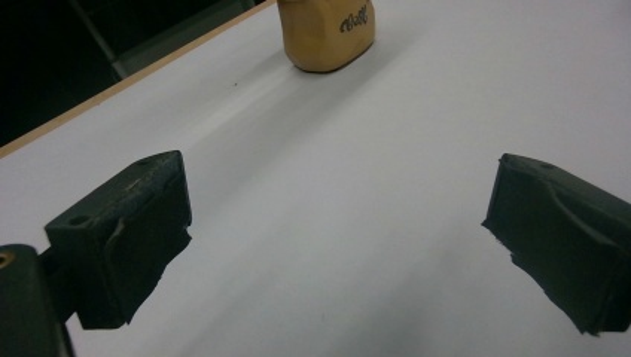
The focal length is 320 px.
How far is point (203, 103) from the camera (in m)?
0.30
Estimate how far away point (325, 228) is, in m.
0.17
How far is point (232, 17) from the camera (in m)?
1.73
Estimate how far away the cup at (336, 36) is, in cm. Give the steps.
Physical size ≈ 7.9 cm
Opposite edges: (283, 36), (374, 36)
Size in pixels = 374 - 283 = 91 px
Distance = focal length × physical size / size in pixels = 320 × 7.9 / 91 = 27.8 cm
